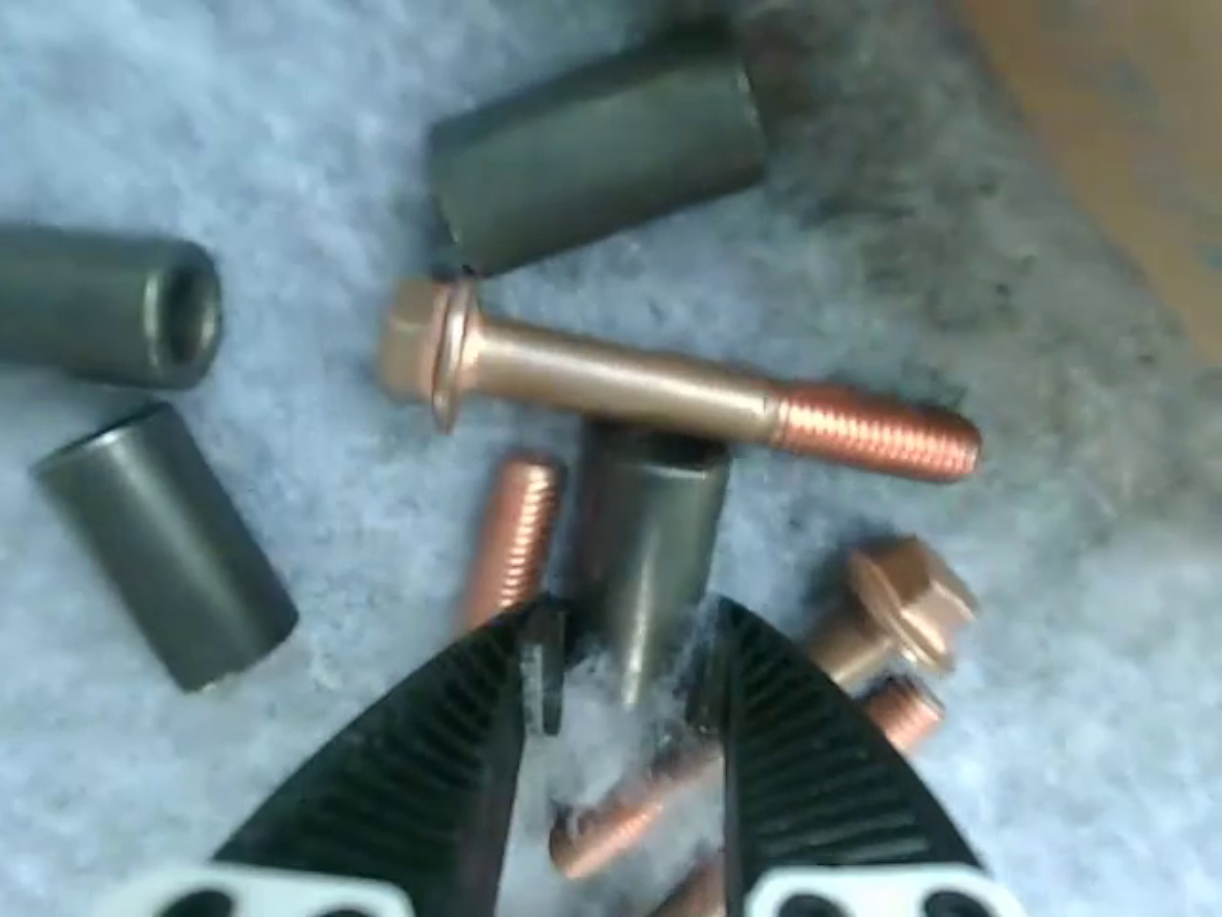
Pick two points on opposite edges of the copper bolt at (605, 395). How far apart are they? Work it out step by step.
True size: about 6.7 cm
Endpoints: (384, 336), (902, 475)
Size in pixels = sqrt((902 - 384)^2 + (475 - 336)^2) = 536 px
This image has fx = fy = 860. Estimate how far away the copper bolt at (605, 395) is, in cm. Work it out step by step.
Depth = focal length * true size / size in pixels = 860 * 6.7 / 536 = 10.8 cm
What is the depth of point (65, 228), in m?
0.108
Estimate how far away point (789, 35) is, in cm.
10.2
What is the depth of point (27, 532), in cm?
12.2
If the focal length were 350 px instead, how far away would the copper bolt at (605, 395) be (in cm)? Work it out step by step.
Depth = focal length * true size / size in pixels = 350 * 6.7 / 536 = 4.4 cm
